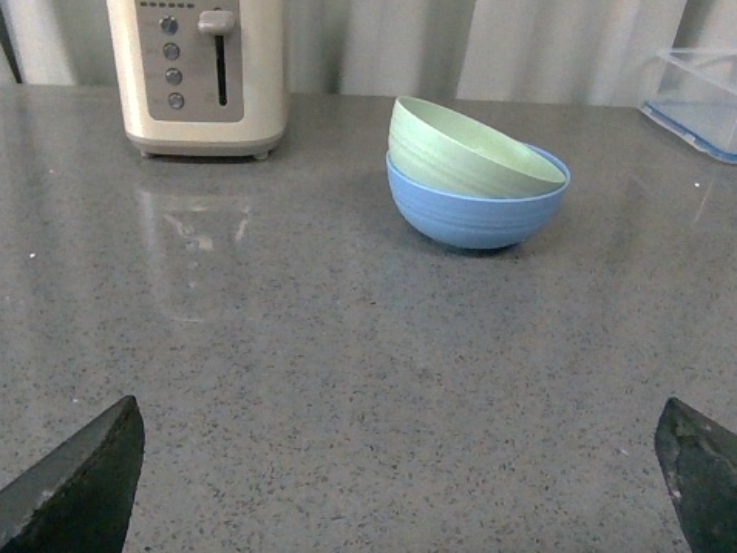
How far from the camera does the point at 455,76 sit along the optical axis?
0.818m

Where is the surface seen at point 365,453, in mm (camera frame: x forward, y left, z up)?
(285, 2, -82)

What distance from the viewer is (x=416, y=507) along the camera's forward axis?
261 millimetres

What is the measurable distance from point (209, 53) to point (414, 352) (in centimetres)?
32.2

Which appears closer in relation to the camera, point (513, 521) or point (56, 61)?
point (513, 521)

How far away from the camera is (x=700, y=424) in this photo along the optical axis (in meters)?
0.093

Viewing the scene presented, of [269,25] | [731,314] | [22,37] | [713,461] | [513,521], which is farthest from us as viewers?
[22,37]

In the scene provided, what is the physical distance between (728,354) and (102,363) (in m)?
0.360

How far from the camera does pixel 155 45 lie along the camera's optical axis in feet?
1.657

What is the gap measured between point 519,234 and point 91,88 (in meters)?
0.615

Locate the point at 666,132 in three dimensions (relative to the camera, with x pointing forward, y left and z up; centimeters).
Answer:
(75.4, -35.5, 17.2)

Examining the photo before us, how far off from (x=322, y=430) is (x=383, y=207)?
0.260 m

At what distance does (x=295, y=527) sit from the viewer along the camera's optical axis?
248mm

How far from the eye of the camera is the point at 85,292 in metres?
0.384

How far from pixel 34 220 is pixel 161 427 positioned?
26.4cm

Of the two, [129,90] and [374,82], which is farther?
[374,82]

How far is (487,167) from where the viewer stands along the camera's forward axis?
0.404 m

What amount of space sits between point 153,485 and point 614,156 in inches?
22.92

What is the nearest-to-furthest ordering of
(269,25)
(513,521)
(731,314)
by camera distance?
(513,521)
(731,314)
(269,25)

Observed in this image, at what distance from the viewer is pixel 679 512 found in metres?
0.096

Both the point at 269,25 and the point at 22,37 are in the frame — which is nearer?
the point at 269,25

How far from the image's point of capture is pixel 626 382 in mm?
344

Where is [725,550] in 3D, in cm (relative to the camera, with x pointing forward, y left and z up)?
(8.7, -4.9, -3.8)
